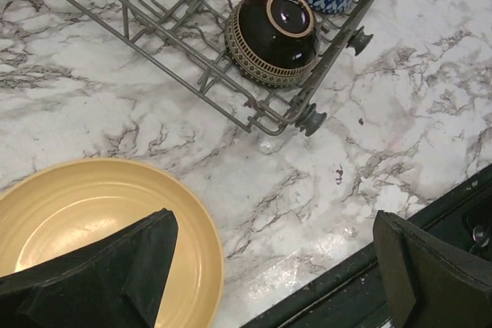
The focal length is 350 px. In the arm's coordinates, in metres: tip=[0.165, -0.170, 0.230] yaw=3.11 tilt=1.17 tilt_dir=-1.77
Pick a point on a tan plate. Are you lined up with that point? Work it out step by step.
Tan plate: pixel (74, 203)
Going straight down, the gripper lands at: (200, 249)
Offset right in the picture ~ -0.109 m
Offset up in the picture ~ 0.036 m
Picture right, in the arm's axes = (cos(yaw), sin(yaw)) = (cos(3.11), sin(3.11)) = (-1.000, 0.032)
Picture up, in the arm's axes = (-sin(yaw), cos(yaw)) = (-0.032, -1.000)
Move = offset right * picture right + offset up * picture up = -0.109 * (-1.000, 0.032) + 0.036 * (-0.032, -1.000) = (0.108, -0.039) m
Goal = tip + move = (0.165, -0.170) + (0.108, -0.039) = (0.273, -0.209) m
Distance to move = sqrt(0.108**2 + (-0.039)**2) = 0.115 m
Lined up (within 0.02 m)? 0.115 >= 0.02, so no
